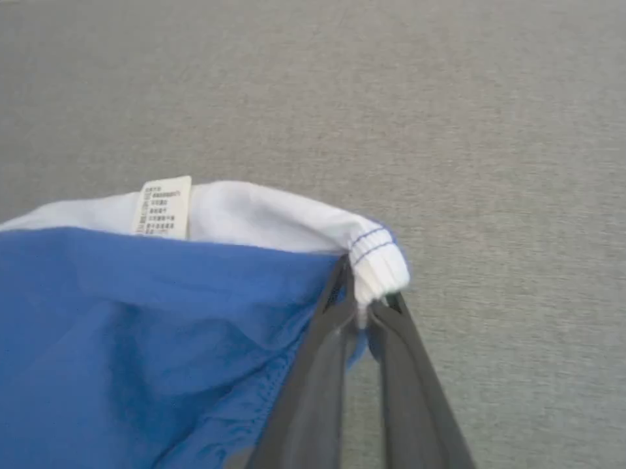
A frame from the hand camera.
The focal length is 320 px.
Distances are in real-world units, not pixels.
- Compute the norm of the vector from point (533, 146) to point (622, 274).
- 3.1 inches
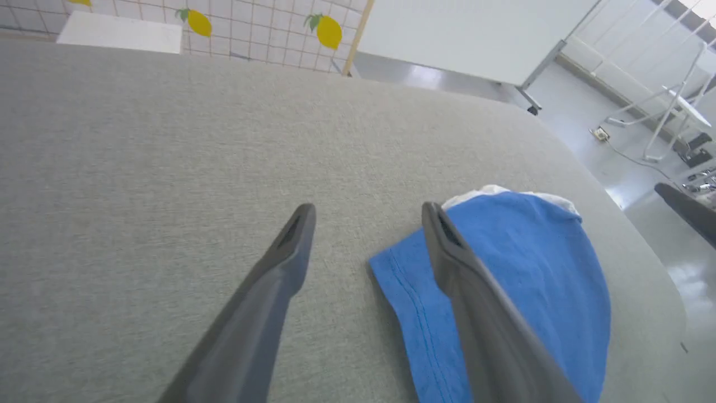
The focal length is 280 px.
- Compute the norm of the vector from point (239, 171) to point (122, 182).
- 2.9 inches
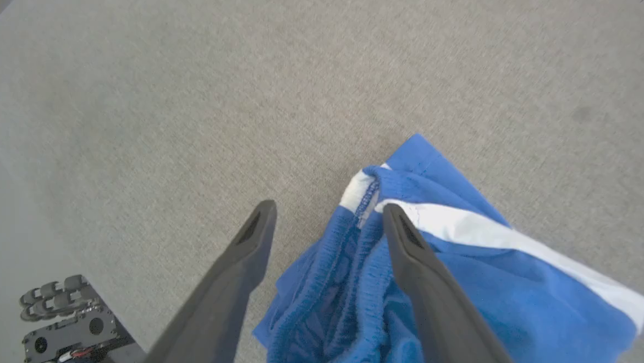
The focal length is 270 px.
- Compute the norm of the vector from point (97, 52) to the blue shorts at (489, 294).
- 13.8 inches
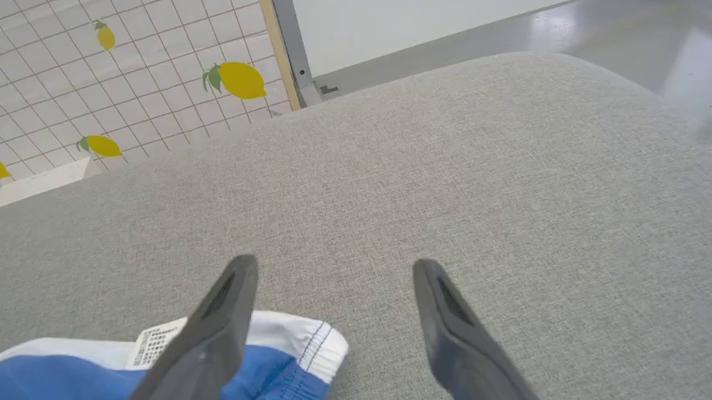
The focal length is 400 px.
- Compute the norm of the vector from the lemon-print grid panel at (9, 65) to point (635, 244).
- 37.1 inches
